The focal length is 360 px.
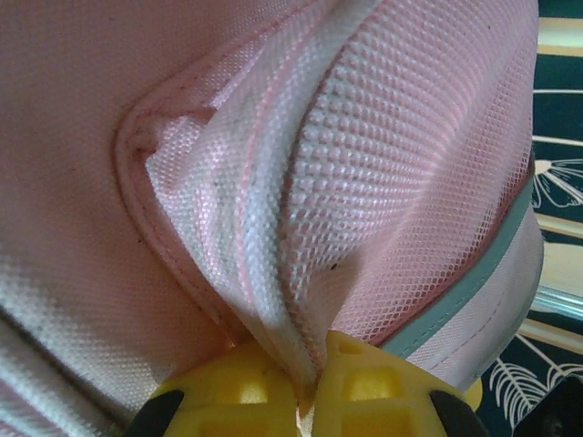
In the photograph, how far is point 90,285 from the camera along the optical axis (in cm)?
6.5

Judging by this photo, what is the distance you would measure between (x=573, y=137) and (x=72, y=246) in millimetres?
631

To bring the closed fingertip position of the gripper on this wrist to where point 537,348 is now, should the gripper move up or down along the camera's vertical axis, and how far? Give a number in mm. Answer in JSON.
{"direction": "down", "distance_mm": 255}

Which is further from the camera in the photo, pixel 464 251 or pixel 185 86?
pixel 464 251

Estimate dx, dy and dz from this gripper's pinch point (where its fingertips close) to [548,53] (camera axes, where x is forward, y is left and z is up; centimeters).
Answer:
(33.4, -30.9, 23.5)

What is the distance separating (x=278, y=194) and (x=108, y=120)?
35mm

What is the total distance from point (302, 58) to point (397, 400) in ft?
0.205

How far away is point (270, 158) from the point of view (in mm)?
66

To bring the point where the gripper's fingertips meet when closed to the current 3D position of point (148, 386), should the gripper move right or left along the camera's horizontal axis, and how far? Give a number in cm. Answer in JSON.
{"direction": "left", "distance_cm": 3.0}

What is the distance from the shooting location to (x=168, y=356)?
75 mm

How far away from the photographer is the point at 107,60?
0.065 m

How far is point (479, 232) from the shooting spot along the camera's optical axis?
12.5 centimetres

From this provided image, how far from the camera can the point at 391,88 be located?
7.6 cm

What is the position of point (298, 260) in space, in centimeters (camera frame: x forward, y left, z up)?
(7.2, -0.2, -0.8)

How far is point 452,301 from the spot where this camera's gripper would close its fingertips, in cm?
5.9

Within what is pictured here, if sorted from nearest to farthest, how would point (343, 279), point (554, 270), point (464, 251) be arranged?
point (343, 279)
point (464, 251)
point (554, 270)

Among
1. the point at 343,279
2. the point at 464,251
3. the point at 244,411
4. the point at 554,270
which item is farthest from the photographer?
the point at 554,270

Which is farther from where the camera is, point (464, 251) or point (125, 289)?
point (464, 251)

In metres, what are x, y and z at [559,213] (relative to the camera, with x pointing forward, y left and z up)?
(0.630, -0.477, 0.013)

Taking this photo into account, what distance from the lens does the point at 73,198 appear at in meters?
0.064

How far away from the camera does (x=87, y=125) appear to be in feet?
0.214

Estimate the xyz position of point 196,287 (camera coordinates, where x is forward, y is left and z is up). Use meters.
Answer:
(0.078, 0.020, -0.014)

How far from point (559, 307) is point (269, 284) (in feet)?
3.267

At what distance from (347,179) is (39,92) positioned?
0.057 metres

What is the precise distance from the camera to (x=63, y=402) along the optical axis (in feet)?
0.208

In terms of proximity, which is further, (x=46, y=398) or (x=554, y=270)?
(x=554, y=270)

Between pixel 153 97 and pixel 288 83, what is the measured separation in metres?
0.027
